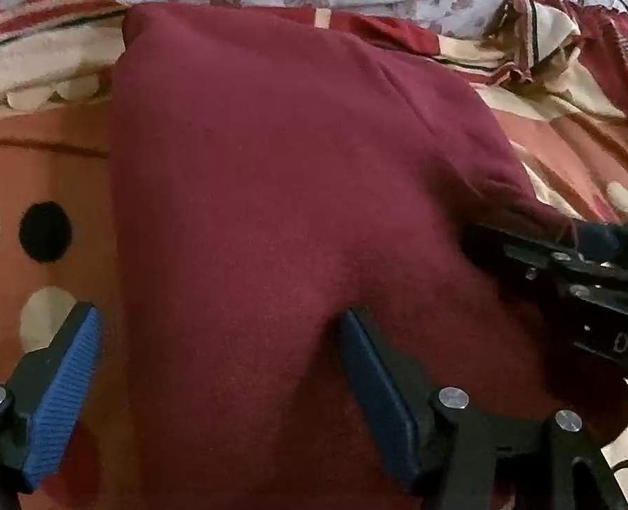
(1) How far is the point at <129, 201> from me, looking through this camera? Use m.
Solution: Roughly 0.132 m.
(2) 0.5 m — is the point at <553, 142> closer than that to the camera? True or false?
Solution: true
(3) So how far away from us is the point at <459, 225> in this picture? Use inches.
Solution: Depth: 6.5 in.
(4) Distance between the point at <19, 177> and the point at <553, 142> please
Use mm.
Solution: I'd say 430 mm.
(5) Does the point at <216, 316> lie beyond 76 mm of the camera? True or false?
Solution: true
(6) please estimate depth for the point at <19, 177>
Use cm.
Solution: Its depth is about 17.7 cm.
